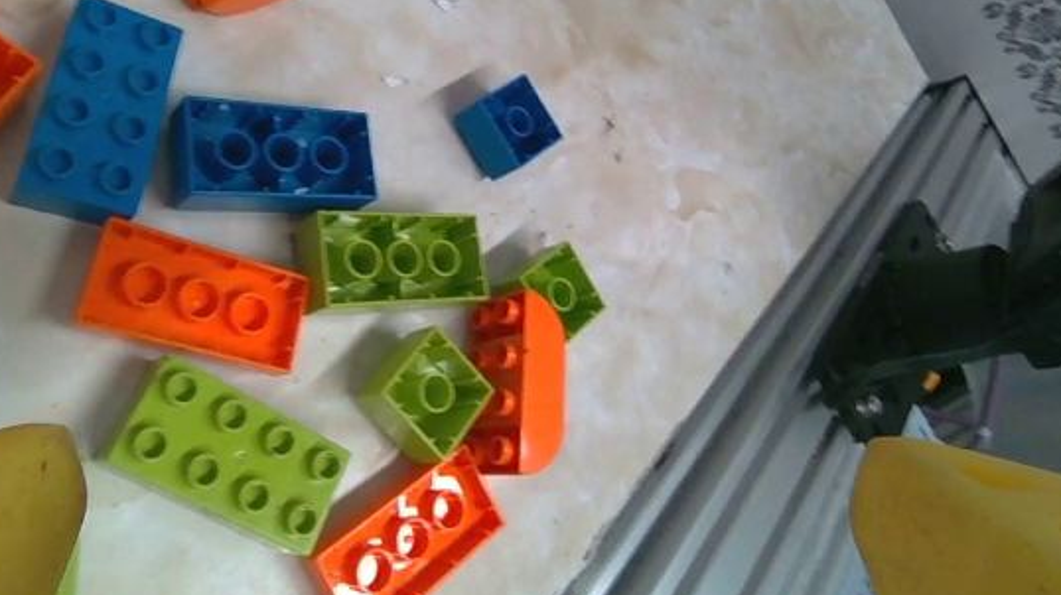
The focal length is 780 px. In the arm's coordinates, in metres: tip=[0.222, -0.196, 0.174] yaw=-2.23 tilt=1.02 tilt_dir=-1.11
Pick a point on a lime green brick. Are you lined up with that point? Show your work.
Lime green brick: at (196, 438)
Where the gripper would land if lowered vertically: (133, 502)
Offset right in the picture ≈ 0.009 m
Offset up in the picture ≈ 0.016 m
Picture right, in the arm's axes = (cos(yaw), sin(yaw)) = (cos(-2.23), sin(-2.23)) = (-0.612, -0.790)
Picture up, in the arm's axes = (-sin(yaw), cos(yaw)) = (0.790, -0.612)
Move = offset right · picture right + offset up · picture up = 0.009 · (-0.612, -0.790) + 0.016 · (0.790, -0.612) = (0.007, -0.017) m
New position = tip + move = (0.222, -0.196) + (0.007, -0.017) = (0.229, -0.213) m
Length of the move = √(0.007² + (-0.017)²) = 0.018 m
Lined up (within 0.02 m)? 0.018 < 0.02, so yes
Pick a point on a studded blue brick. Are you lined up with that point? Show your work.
Studded blue brick: at (101, 121)
Where the gripper would land if lowered vertically: (133, 502)
Offset right in the picture ≈ -0.031 m
Offset up in the picture ≈ 0.100 m
Picture right, in the arm's axes = (cos(yaw), sin(yaw)) = (cos(-2.23), sin(-2.23)) = (-0.612, -0.790)
Picture up, in the arm's axes = (-sin(yaw), cos(yaw)) = (0.790, -0.612)
Move = offset right · picture right + offset up · picture up = -0.031 · (-0.612, -0.790) + 0.100 · (0.790, -0.612) = (0.098, -0.037) m
New position = tip + move = (0.222, -0.196) + (0.098, -0.037) = (0.320, -0.233) m
Length of the move = √(0.098² + (-0.037)²) = 0.105 m
Lined up (within 0.02 m)? 0.105 ≥ 0.02, so no
